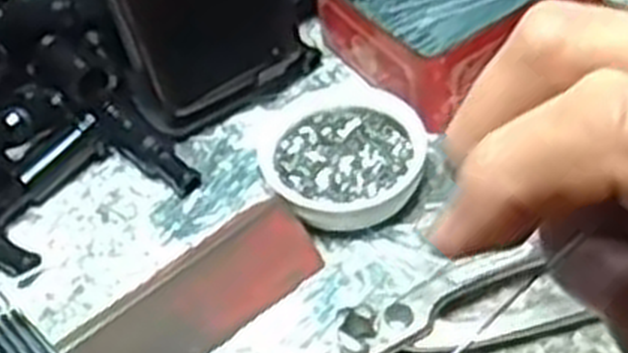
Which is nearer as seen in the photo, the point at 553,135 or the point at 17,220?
the point at 553,135

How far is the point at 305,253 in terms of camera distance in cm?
49.8

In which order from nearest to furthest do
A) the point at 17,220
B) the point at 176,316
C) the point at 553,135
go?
the point at 553,135
the point at 176,316
the point at 17,220

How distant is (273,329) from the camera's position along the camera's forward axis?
0.478 meters

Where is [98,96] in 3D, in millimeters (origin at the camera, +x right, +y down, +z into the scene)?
(-102, -38, 547)

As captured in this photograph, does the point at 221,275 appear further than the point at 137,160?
No

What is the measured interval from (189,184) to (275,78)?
7.0 cm

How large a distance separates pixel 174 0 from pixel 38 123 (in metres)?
0.092

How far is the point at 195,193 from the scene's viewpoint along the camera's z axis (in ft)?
1.749

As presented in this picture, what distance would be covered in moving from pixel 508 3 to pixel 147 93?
0.179m

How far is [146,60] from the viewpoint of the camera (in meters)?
0.538

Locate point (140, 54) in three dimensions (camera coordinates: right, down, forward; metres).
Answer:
(-0.081, -0.057, 0.538)

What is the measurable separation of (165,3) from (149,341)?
0.534 ft

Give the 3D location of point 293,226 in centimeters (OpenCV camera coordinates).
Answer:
(-0.9, 2.2, 49.8)

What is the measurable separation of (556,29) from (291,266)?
1.024 feet

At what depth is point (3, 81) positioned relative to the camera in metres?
0.560

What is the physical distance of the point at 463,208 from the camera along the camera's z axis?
193 mm

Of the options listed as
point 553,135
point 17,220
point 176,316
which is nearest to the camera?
point 553,135

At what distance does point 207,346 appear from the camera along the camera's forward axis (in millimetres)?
475

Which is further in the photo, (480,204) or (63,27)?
(63,27)

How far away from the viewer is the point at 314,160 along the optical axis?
0.527 m

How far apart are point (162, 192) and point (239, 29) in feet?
0.287

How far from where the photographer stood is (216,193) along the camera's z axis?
1.749 feet
